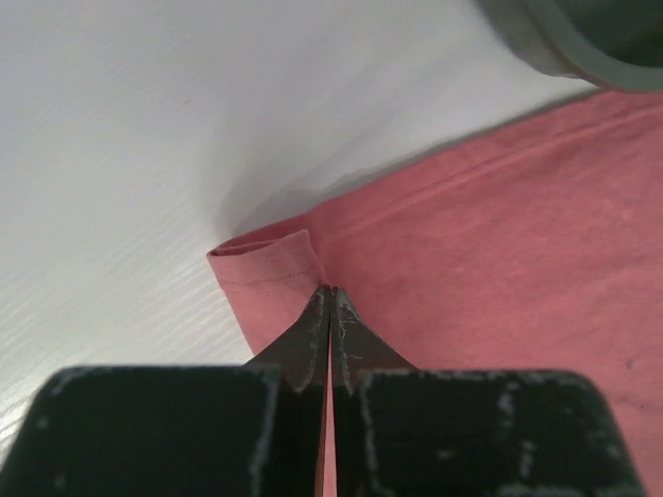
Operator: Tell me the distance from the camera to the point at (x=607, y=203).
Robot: about 22.0 centimetres
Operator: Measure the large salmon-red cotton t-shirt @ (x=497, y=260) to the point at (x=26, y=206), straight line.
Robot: about 24.6 centimetres
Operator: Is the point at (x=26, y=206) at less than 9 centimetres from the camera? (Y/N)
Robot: N
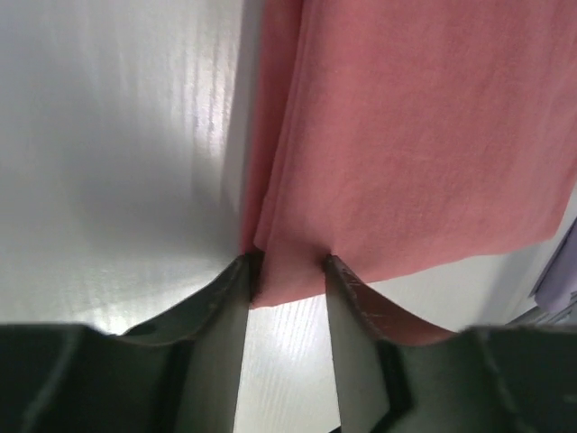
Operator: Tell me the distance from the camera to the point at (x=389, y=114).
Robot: about 15.4 centimetres
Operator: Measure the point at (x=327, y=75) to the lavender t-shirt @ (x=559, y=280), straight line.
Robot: about 47.0 centimetres
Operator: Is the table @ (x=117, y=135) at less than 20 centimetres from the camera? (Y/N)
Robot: Y
